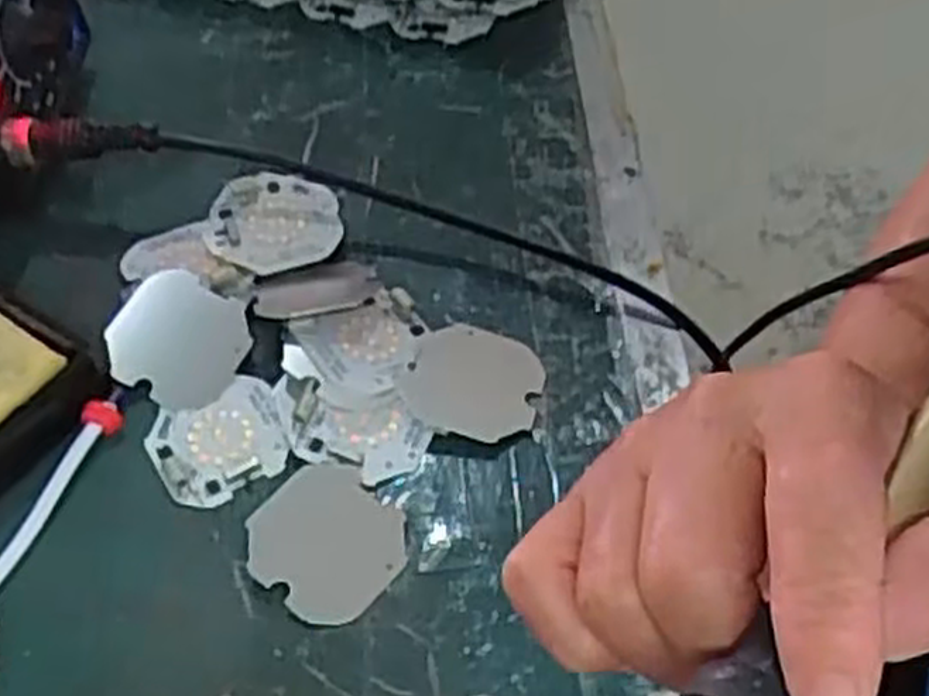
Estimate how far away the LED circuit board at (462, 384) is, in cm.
40.1
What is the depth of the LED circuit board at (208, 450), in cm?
39.0
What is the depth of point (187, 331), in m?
0.406
